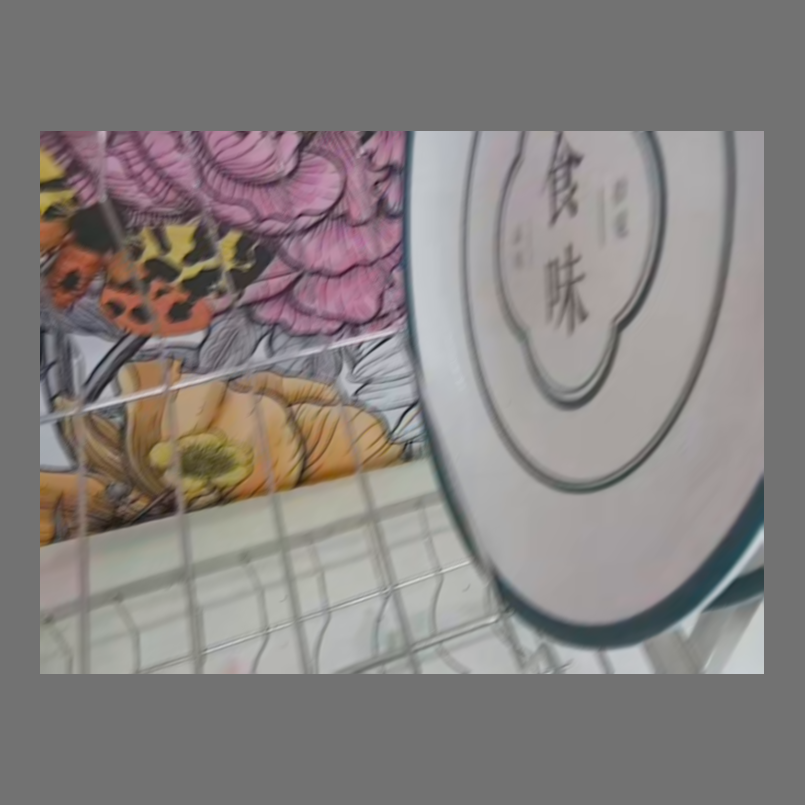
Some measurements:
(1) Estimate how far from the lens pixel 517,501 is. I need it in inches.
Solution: 7.5
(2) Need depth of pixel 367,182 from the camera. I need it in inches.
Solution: 16.3
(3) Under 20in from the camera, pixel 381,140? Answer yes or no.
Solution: yes
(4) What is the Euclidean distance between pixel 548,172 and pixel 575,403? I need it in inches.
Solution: 2.0
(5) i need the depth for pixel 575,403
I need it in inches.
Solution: 6.6
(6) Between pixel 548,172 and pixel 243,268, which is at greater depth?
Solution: pixel 243,268
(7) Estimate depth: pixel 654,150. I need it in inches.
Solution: 5.3
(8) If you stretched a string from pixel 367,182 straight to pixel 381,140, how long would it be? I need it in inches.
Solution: 0.9
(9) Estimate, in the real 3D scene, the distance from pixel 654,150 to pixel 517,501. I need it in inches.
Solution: 3.5
